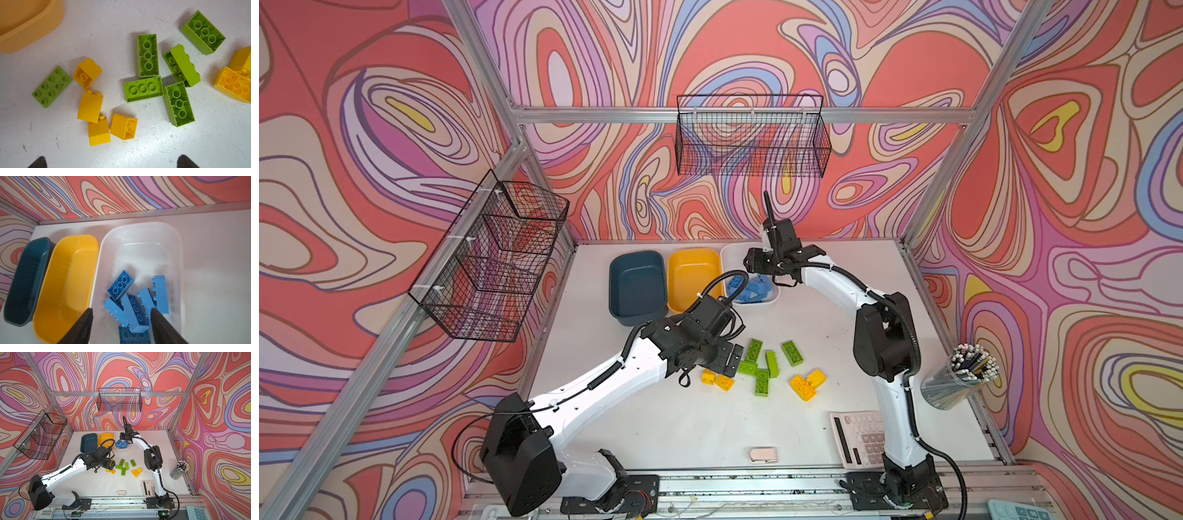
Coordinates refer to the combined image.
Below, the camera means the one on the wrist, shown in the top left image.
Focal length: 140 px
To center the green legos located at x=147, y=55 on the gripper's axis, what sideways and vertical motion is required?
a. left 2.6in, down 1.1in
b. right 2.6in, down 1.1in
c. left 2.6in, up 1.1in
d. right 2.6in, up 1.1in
d
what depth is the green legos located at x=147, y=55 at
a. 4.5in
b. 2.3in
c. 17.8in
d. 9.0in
d
